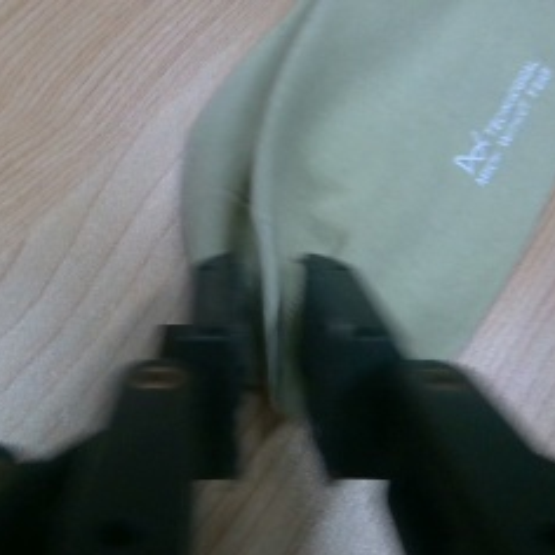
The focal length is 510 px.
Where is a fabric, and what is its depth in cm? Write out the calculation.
Location: (506, 123)
Edge pixels: (246, 60), (528, 235)
Span in pixels = sqrt((528 - 246)**2 + (235 - 60)**2) = 332 px
Real span ~ 7.9 cm
Distance from the camera = focal length * real span / span in pixels = 510 * 7.9 / 332 = 12.1 cm
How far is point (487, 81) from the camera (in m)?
0.120
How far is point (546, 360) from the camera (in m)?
0.117
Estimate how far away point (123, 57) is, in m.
0.140
